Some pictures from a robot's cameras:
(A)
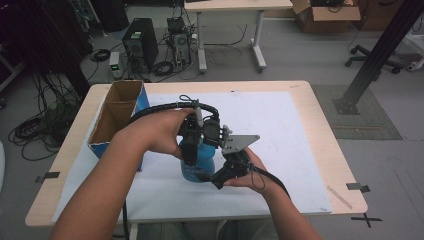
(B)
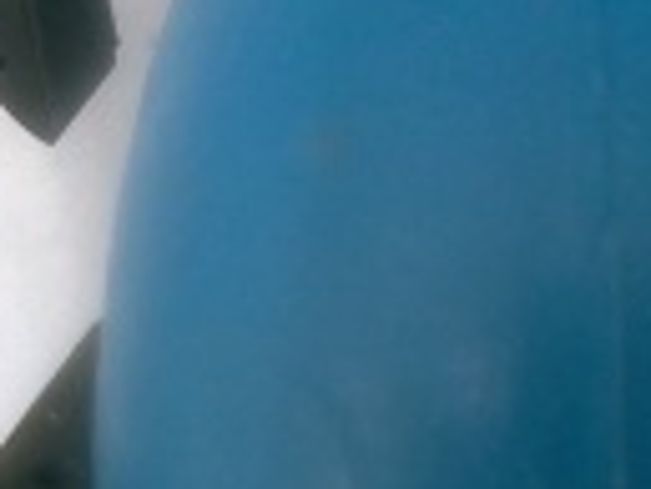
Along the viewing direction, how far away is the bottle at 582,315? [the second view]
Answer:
64 millimeters
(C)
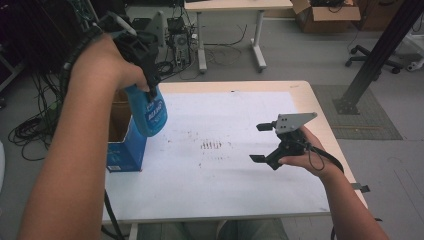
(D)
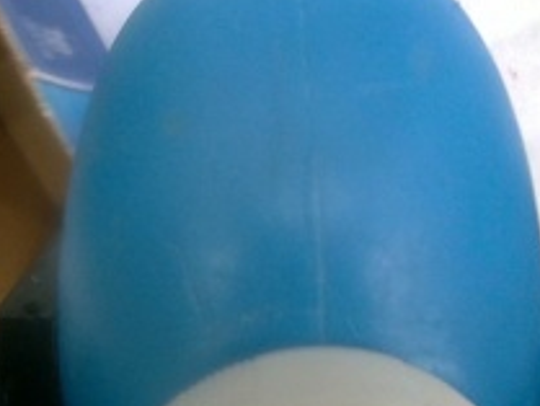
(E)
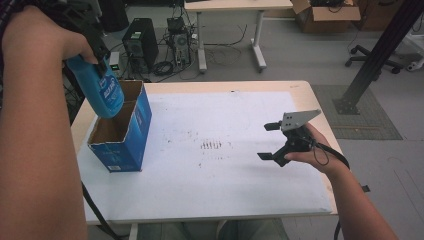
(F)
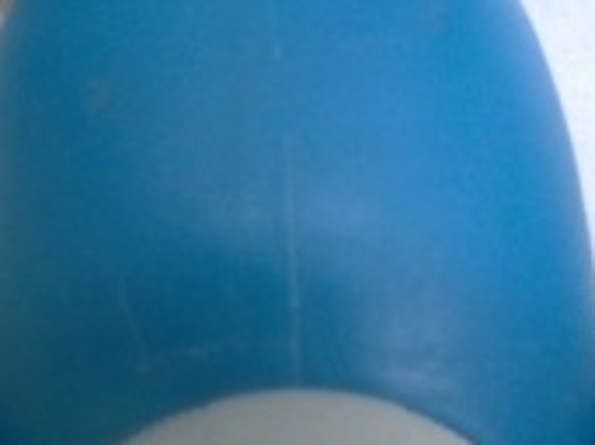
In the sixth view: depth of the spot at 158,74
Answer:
67 millimeters
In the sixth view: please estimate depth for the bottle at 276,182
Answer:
66 millimeters
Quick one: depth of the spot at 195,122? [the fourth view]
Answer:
69 millimeters
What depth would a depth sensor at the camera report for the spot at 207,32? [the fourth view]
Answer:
73 millimeters
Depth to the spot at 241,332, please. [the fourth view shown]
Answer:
63 millimeters
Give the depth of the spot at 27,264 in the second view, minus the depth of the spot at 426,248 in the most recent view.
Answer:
227 millimeters
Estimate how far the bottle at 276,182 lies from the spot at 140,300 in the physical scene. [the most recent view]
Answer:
15 millimeters
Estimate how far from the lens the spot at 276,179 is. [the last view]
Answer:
66 millimeters
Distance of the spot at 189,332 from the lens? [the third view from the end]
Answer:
64 millimeters
